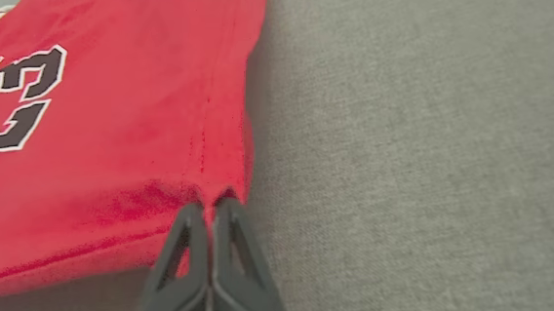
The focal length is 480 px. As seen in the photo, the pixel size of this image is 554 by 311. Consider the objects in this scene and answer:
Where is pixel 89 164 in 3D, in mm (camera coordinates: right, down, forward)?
(-75, 3, 185)

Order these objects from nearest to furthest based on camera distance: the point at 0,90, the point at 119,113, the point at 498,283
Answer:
1. the point at 498,283
2. the point at 119,113
3. the point at 0,90

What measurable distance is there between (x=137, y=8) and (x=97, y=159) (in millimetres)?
117

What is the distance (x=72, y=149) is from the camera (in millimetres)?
200

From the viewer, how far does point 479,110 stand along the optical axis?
0.523 feet

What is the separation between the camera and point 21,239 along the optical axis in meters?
0.169

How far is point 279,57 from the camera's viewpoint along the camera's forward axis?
212 millimetres

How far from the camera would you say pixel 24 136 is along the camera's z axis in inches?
8.85

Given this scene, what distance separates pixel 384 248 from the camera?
0.140 m

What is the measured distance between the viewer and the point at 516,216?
134 mm

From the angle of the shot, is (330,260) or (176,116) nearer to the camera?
(330,260)

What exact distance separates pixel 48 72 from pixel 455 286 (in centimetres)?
23.8

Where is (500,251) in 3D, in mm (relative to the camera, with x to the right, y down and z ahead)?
(56, 24, 131)

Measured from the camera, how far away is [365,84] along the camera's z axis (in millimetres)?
183

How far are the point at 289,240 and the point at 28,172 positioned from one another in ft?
0.407

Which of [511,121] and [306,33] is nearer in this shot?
[511,121]

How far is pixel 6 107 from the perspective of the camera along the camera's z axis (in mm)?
254

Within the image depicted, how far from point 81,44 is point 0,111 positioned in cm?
6.1

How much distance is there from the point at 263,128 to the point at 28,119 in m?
0.132

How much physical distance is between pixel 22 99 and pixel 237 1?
13.5cm

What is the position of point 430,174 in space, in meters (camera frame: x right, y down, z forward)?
(0.045, 0.006, 0.151)

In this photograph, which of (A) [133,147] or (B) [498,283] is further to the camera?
(A) [133,147]

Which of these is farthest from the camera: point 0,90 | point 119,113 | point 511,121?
point 0,90
